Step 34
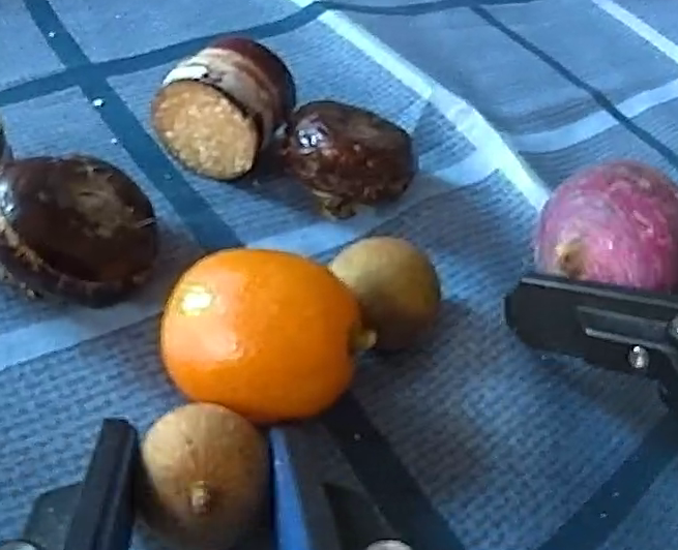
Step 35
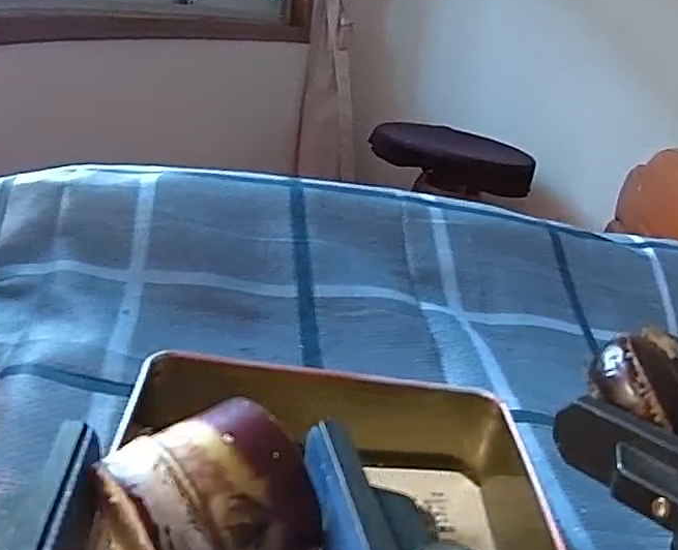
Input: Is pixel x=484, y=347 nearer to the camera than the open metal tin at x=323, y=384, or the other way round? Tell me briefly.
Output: The open metal tin at x=323, y=384, it seems.
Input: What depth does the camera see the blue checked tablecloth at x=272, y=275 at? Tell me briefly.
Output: 15.6 inches from the camera.
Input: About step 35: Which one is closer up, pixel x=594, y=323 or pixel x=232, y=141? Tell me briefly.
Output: Pixel x=594, y=323 is closer.
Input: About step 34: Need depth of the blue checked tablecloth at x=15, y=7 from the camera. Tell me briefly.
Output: Estimated at 8.8 inches.
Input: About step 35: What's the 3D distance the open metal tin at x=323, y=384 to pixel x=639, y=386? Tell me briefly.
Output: Somewhere around 5.4 inches.
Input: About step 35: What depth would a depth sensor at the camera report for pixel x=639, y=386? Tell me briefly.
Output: Around 5.6 inches.
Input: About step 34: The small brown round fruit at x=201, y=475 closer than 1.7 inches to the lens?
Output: no
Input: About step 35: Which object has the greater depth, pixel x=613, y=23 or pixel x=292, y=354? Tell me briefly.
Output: Pixel x=613, y=23 is farther.
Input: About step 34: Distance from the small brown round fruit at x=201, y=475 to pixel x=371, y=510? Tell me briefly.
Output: Straight line: 1.2 inches.
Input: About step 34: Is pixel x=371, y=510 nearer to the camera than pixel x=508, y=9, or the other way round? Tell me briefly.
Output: Pixel x=371, y=510, I think.
